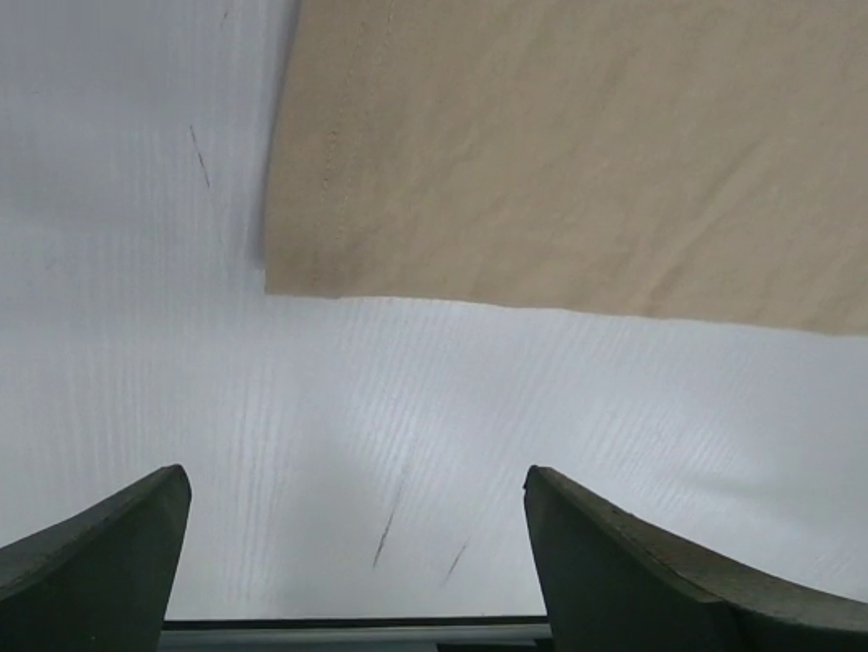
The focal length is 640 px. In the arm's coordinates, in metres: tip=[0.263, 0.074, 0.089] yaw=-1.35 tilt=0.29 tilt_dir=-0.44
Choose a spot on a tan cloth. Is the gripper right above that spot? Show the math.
Tan cloth: at (610, 156)
Where the gripper would land: (314, 320)
Error right in the image ~ 0.091 m
Error up in the image ~ 0.048 m
Image right, in the arm's axes = (cos(yaw), sin(yaw)) = (cos(-1.35), sin(-1.35)) = (0.219, -0.976)
Image up, in the arm's axes = (-sin(yaw), cos(yaw)) = (0.976, 0.219)
Move = error right * image right + error up * image up = 0.091 * (0.219, -0.976) + 0.048 * (0.976, 0.219) = (0.067, -0.078) m
Goal = tip + move = (0.263, 0.074) + (0.067, -0.078) = (0.330, -0.004) m
Length of the move = sqrt(0.067**2 + (-0.078)**2) = 0.103 m
Lined up (within 0.02 m)? 0.103 >= 0.02, so no
